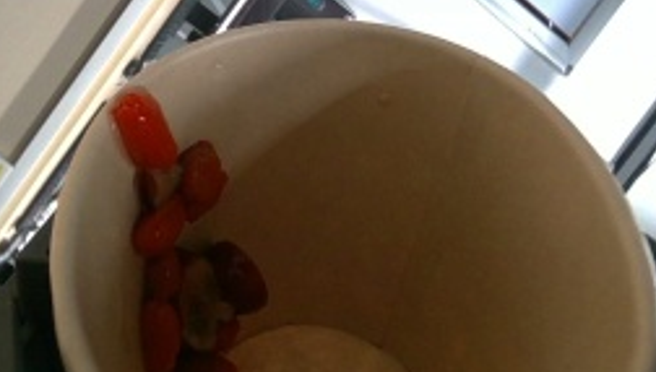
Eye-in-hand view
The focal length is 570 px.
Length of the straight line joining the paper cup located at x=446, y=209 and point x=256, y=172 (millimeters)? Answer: Estimated: 41 millimeters.
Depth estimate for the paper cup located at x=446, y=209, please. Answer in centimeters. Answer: 12 centimeters or so.
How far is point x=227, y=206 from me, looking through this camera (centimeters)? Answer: 13 centimeters.
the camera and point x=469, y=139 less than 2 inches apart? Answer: no
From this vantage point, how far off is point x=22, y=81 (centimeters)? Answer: About 129 centimeters.
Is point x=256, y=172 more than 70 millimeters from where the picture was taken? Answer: yes
